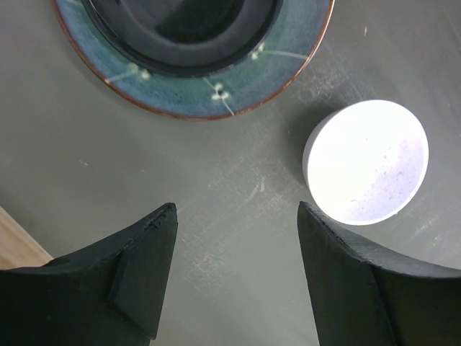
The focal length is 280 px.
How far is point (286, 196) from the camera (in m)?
0.299
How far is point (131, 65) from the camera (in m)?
0.222
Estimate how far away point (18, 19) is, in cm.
23.0
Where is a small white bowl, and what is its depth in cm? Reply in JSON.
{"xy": [365, 158], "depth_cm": 29.1}
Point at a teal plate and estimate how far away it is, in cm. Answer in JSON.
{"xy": [233, 91], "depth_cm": 23.5}
